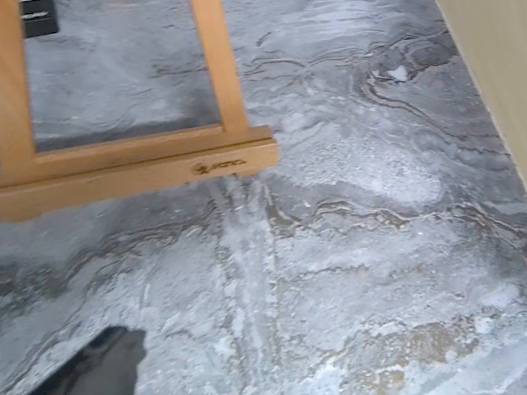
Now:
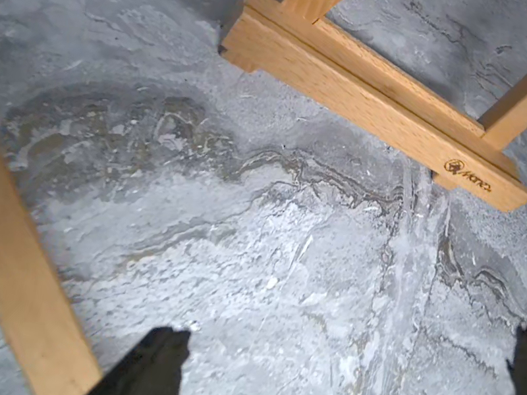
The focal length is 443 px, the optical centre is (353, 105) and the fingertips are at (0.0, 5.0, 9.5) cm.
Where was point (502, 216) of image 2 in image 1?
[320, 156]
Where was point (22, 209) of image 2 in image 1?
out of view
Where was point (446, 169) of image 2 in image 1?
[198, 174]
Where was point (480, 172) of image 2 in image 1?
[226, 157]
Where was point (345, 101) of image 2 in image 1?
[109, 187]
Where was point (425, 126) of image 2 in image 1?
[156, 163]
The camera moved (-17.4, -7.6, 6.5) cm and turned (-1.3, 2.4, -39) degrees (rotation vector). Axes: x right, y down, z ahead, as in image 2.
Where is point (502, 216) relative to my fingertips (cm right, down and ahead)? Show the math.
In image 1: (320, 156)
Lens distortion: small
With the camera's turn undone = (320, 156) rotated by (1.3, -2.4, 39) degrees = (281, 109)
Shift in x = 281 - 502 = -221 px
Pixels from centre = 281 - 353 = -72 px
Depth = (focal length * move right - pixels from centre * move ahead) / shift = (443 * (-17.4) - (-72) * 6.5) / (-221) = (-7708.2 - (-468)) / (-221) = -7240.2 / (-221) = 32.8 cm
Right of the camera ~ 11.1 cm
Down from the camera ~ 7.7 cm
From the fingertips = (right, down, depth) - fingertips = (11.1, 7.7, 32.8) - (0.0, 5.0, 9.5) = (11.1, 2.7, 23.3) cm
Between the fingers? no
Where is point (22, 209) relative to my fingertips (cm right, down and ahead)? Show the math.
In image 1: out of view, so can't triangulate
Depth ~ 14.9 cm
Right of the camera ~ -11.1 cm
Down from the camera ~ 3.3 cm
From the fingertips = (right, down, depth) - fingertips = (-11.1, 3.3, 14.9) - (0.0, 5.0, 9.5) = (-11.1, -1.7, 5.4) cm
Between the fingers? no
